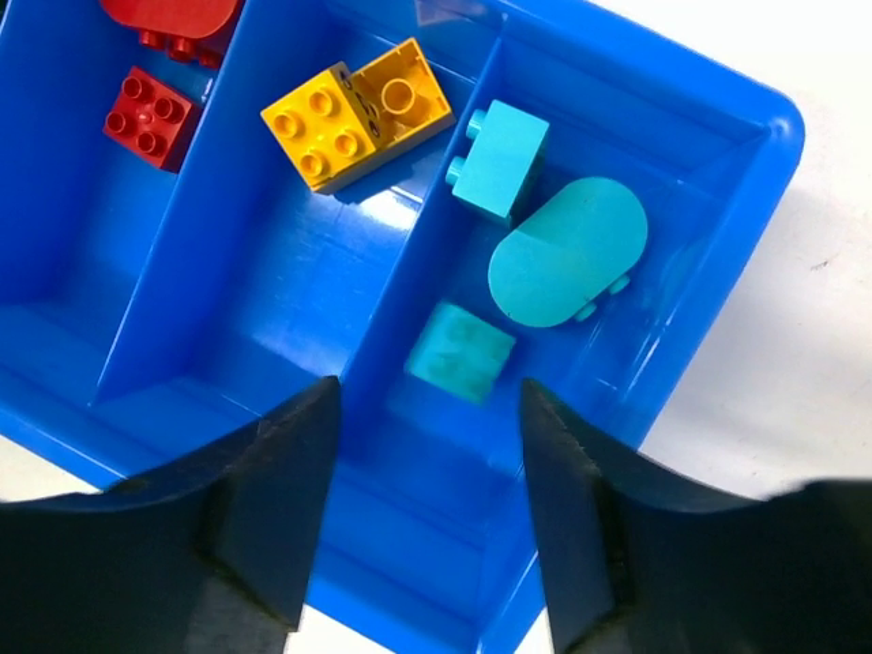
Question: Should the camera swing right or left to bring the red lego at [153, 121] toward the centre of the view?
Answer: Left

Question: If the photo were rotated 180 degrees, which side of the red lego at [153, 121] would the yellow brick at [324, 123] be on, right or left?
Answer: Left

